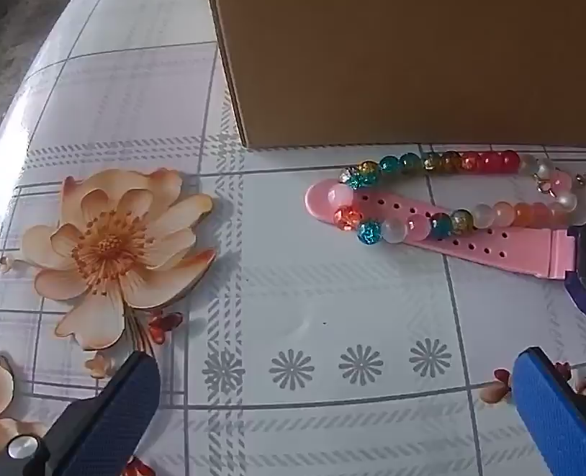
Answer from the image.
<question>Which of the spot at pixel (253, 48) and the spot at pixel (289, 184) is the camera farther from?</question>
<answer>the spot at pixel (289, 184)</answer>
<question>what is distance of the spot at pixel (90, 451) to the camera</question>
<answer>3.0 in</answer>
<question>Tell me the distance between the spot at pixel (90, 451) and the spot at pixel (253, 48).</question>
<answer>5.2 in</answer>
